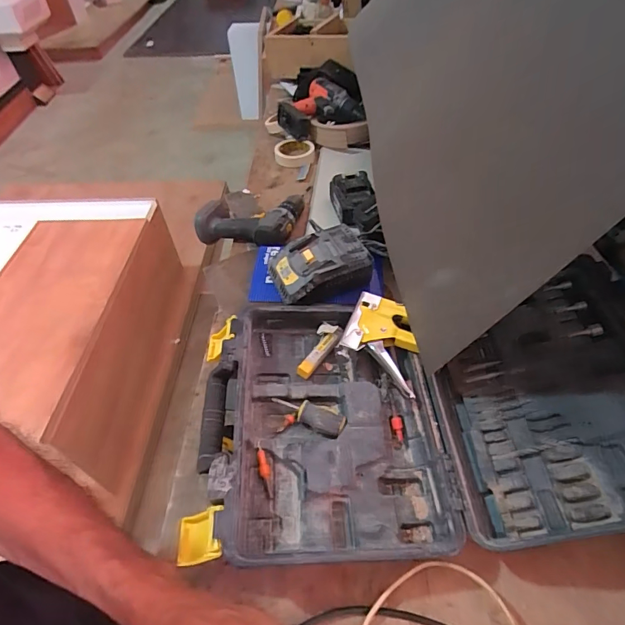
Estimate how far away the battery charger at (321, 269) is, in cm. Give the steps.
Edge pixels: (272, 282), (367, 249)
True size: about 15.8 cm
Size in pixels = sqrt((367 - 272)^2 + (282 - 249)^2) = 101 px
Focal length: about 430 px
Distance from the camera = focal length * true size / size in pixels = 430 * 15.8 / 101 = 67.3 cm
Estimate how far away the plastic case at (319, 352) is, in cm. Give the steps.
Edge pixels: (335, 326), (305, 379)
True size: about 8.9 cm
Size in pixels = sqrt((335 - 305)^2 + (379 - 326)^2) = 61 px
Distance from the camera = focal length * true size / size in pixels = 430 * 8.9 / 61 = 62.7 cm
